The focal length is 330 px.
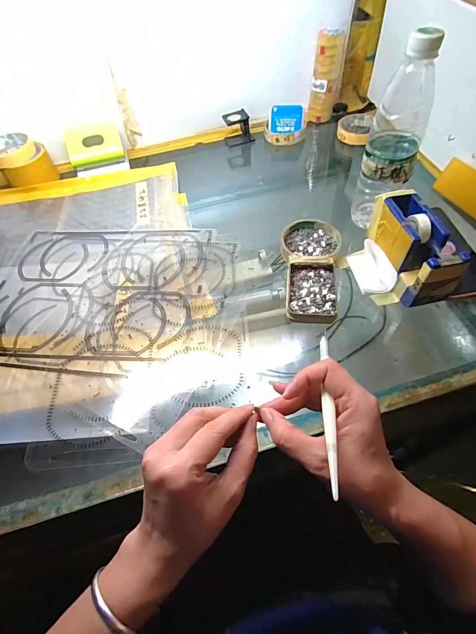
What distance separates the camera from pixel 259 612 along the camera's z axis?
40.1cm

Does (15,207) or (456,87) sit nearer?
(456,87)

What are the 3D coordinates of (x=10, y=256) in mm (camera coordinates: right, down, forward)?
(-351, -94, 511)

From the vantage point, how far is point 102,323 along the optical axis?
16.53 inches

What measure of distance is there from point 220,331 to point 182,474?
200mm

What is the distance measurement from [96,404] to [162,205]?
0.342 metres

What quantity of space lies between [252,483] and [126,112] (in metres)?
0.692

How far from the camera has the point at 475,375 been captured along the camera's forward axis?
1.191 feet

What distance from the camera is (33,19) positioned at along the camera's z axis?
582mm

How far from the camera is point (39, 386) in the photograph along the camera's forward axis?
1.228 ft

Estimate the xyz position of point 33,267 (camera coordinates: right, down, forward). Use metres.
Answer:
(-0.304, -0.074, 0.493)

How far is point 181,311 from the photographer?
1.373ft

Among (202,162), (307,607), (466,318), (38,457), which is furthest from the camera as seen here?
(202,162)

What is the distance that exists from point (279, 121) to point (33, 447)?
67.4 cm

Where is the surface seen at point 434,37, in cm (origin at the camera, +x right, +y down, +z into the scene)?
(19.4, -27.7, 32.9)

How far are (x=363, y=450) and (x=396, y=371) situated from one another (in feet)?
1.225

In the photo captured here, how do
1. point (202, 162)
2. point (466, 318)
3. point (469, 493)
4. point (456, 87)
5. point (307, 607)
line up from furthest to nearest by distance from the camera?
point (469, 493)
point (202, 162)
point (466, 318)
point (456, 87)
point (307, 607)

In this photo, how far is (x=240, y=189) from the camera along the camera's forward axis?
0.846 meters

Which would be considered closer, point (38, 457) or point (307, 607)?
point (38, 457)

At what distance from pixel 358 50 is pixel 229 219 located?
43.9 cm

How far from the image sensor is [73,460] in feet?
1.092

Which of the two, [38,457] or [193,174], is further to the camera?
[193,174]

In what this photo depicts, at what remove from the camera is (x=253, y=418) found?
0.864ft
